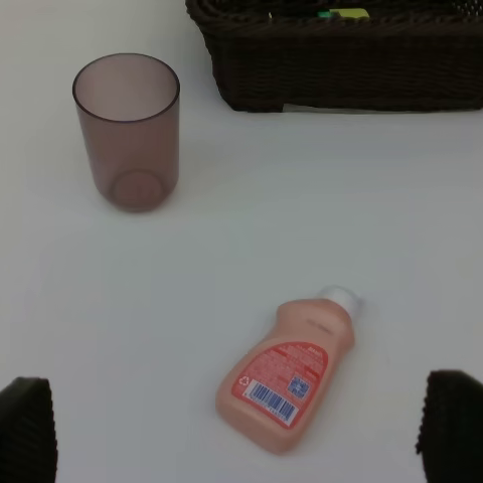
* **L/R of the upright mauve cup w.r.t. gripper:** left
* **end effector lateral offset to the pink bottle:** right: 3.9 cm
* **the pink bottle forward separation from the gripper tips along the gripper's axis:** 20.1 cm
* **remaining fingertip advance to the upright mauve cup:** 28.0 cm
